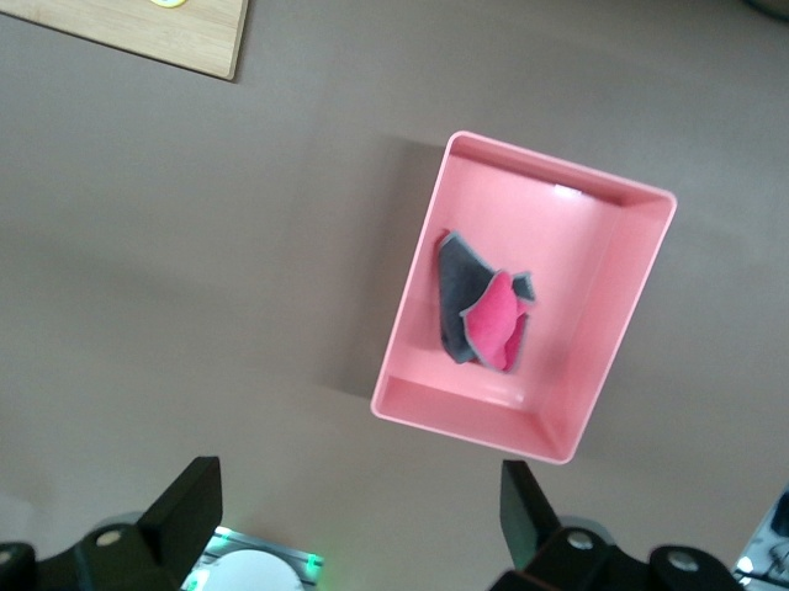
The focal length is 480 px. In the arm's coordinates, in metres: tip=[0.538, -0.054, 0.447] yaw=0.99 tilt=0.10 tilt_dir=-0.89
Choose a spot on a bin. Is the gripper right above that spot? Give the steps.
Bin: pixel (641, 283)
Where the gripper would land: (396, 268)
Gap right in the picture ≈ 0.260 m
Gap up in the picture ≈ -0.003 m
Picture right, in the arm's axes = (cos(yaw), sin(yaw)) = (cos(0.99), sin(0.99)) = (0.549, 0.836)
Picture up, in the arm's axes = (-sin(yaw), cos(yaw)) = (-0.836, 0.549)
Move = gap right × picture right + gap up × picture up = 0.260 × (0.549, 0.836) + (-0.003) × (-0.836, 0.549) = (0.145, 0.216) m
Target = tip + move = (0.538, -0.054) + (0.145, 0.216) = (0.683, 0.162) m
Distance to move = √(0.145² + 0.216²) = 0.260 m
Lined up (within 0.02 m)? 0.260 ≥ 0.02, so no
